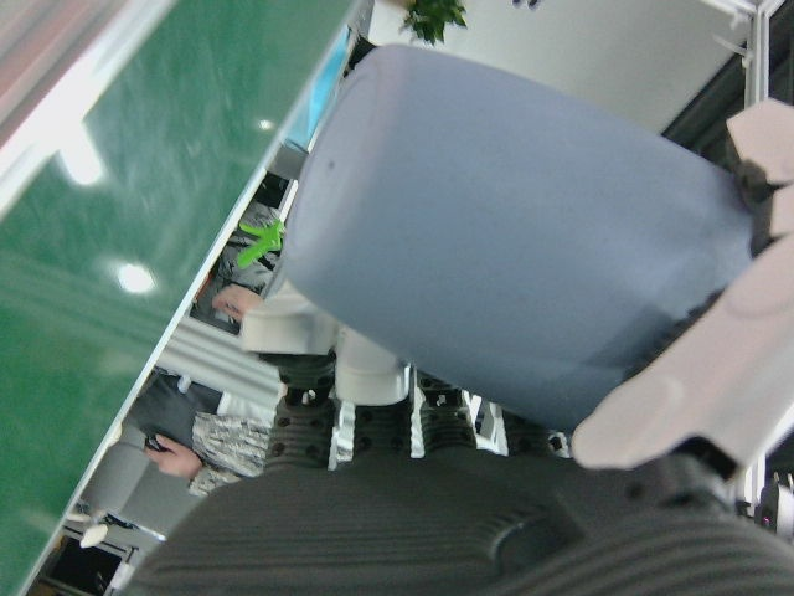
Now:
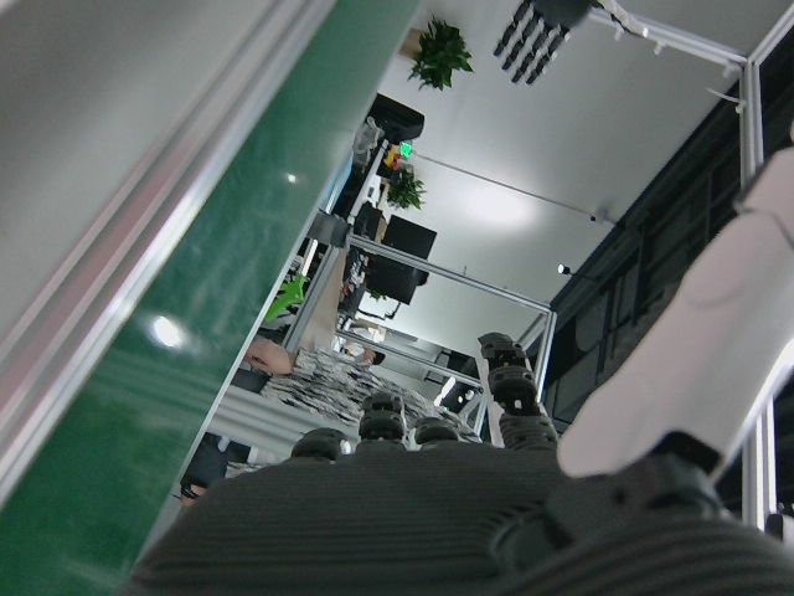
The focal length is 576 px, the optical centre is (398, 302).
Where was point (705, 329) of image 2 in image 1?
moved
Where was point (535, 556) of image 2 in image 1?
on the gripper
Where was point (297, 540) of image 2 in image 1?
on the gripper
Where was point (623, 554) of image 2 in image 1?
on the gripper
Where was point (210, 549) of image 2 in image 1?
on the gripper
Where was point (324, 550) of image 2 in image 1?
on the gripper
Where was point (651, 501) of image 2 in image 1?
on the gripper
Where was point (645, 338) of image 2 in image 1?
on the gripper
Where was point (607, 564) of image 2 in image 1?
on the gripper
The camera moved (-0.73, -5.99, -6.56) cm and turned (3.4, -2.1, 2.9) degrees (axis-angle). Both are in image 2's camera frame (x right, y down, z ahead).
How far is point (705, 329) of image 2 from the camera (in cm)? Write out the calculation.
Same point in image 1: it moved, so can't triangulate
Depth ≈ 8.4 cm
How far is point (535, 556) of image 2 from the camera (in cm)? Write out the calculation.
Same point in image 1: it moves with the camera, so can't triangulate
Depth ≈ 8.3 cm
